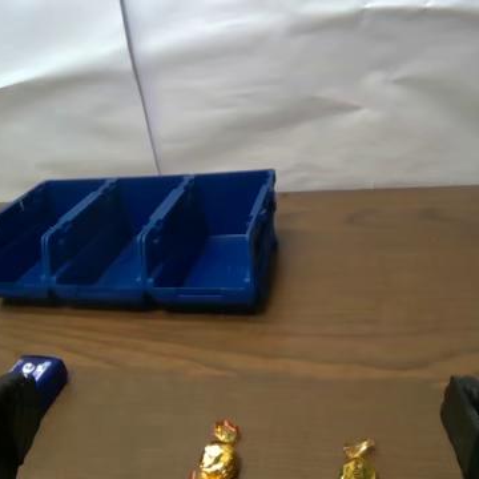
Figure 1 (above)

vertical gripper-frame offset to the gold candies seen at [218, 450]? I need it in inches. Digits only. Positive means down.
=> 6.3
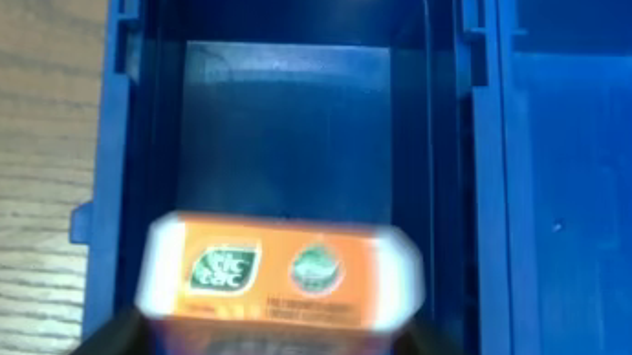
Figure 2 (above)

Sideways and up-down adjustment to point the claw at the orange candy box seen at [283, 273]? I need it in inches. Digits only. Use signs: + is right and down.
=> [0.1, -0.7]
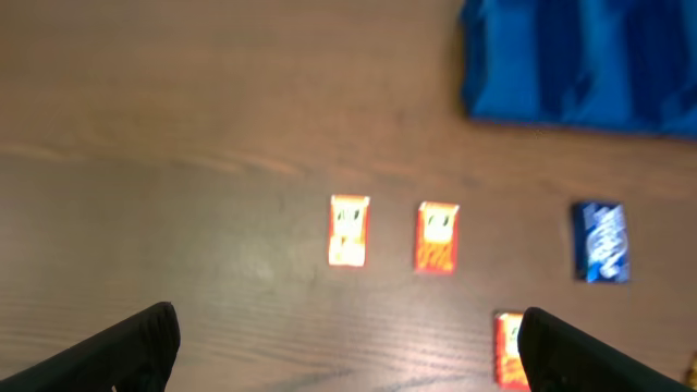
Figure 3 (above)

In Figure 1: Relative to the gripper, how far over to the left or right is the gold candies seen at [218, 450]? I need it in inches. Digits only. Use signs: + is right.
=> -0.7
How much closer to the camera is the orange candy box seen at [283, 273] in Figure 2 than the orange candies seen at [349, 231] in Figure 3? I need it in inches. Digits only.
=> 10.1
